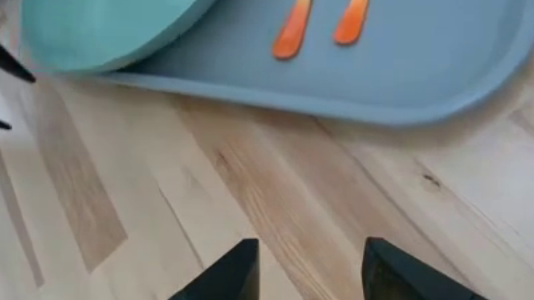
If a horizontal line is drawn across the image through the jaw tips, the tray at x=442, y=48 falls above it.
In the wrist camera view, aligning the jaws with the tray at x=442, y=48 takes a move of 9.3 cm to the right and 4.1 cm up.
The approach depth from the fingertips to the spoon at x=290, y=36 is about 23.5 cm.
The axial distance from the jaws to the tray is 18.0 cm.
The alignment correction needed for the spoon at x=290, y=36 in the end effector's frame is 0.3 cm to the right and 4.6 cm up.
